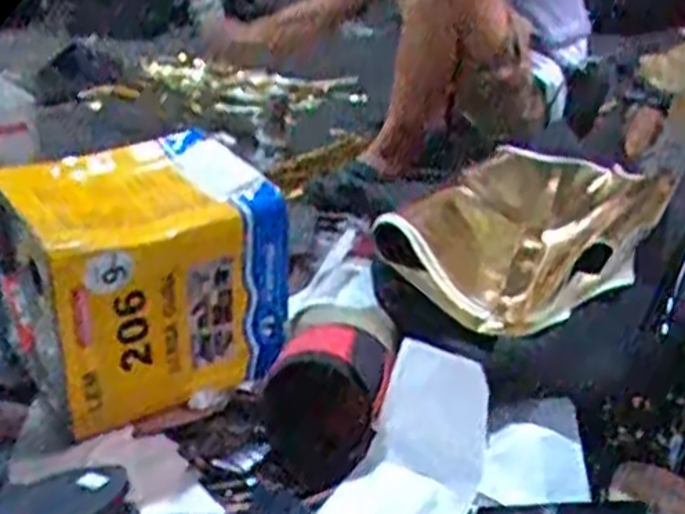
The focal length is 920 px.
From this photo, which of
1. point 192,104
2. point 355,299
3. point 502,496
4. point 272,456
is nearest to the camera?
point 502,496

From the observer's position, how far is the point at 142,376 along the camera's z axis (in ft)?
3.208

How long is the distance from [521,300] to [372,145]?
0.783 meters

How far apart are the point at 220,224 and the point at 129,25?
1591mm

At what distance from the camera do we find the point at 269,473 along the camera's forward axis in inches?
35.77

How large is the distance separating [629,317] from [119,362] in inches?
20.43

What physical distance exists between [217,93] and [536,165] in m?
1.266

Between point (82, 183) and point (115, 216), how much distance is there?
3.06 inches

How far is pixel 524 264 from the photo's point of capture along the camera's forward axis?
111.9 centimetres

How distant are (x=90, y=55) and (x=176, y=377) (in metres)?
1.602

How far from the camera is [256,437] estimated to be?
94.0 centimetres

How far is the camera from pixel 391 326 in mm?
1012

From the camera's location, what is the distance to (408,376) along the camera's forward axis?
0.847m

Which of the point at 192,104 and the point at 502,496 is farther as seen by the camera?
the point at 192,104

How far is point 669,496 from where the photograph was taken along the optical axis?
2.677 feet

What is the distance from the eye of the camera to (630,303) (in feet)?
2.886

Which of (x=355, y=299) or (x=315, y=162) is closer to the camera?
(x=355, y=299)

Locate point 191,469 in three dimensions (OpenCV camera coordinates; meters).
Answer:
(-0.152, 0.213, 0.929)

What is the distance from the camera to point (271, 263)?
102.5 cm

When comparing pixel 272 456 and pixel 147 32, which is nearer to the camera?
pixel 272 456

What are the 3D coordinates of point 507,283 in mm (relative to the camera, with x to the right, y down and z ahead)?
(203, 33, 1118)

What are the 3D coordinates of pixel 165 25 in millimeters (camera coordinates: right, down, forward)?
(-479, -625, 2502)

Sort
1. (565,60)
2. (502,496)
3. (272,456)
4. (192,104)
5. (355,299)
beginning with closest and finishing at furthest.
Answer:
1. (502,496)
2. (272,456)
3. (355,299)
4. (565,60)
5. (192,104)
